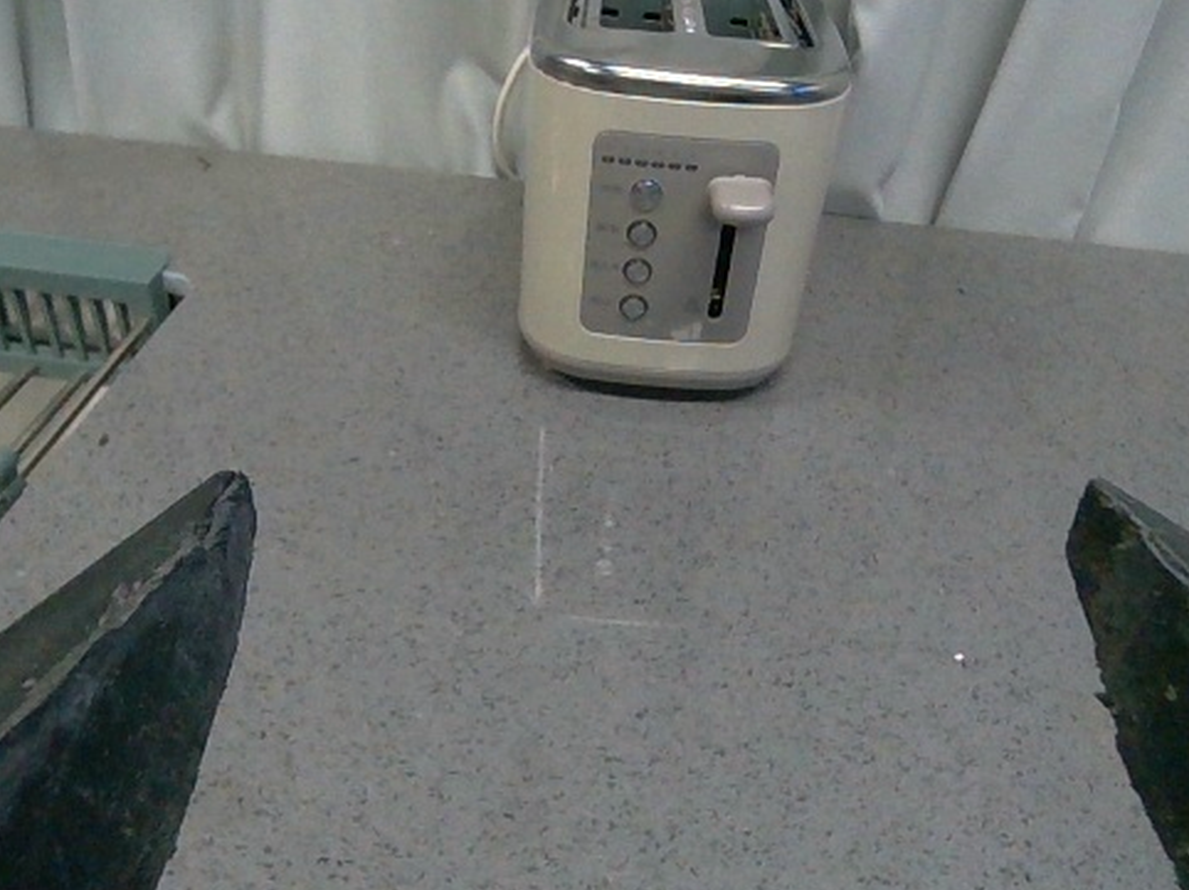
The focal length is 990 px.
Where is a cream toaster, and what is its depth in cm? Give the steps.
Pixel: (687, 72)
Opposite edges: (524, 152), (826, 181)
Span in the image = sqrt((826 - 524)^2 + (181 - 152)^2) = 303 px
True span ≈ 14.3 cm
Distance from the camera = focal length * true span / span in the image = 990 * 14.3 / 303 = 46.7 cm
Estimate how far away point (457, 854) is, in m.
0.321
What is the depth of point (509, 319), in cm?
59.0
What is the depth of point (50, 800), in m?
0.067
